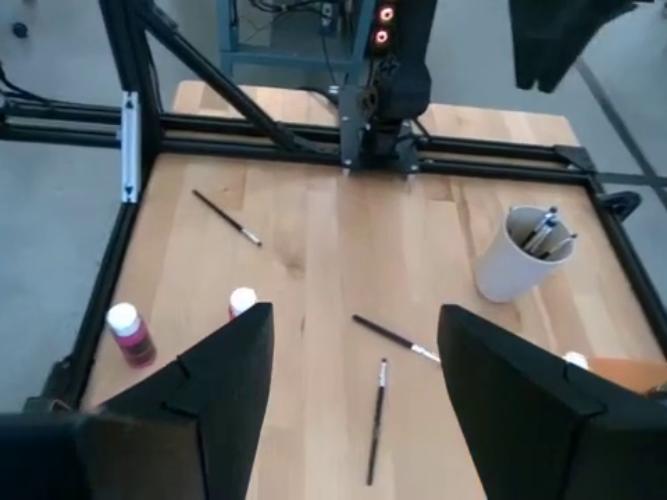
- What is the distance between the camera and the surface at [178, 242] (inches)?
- It's 23.9 in away.
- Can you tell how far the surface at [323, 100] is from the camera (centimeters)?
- Looks like 82.5 cm.
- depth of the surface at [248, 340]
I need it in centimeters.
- Looks like 8.2 cm.
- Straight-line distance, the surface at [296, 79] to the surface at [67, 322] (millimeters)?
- It comes to 1413 mm.
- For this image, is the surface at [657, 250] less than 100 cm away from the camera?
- no
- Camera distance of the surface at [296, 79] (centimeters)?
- It's about 209.1 cm away.
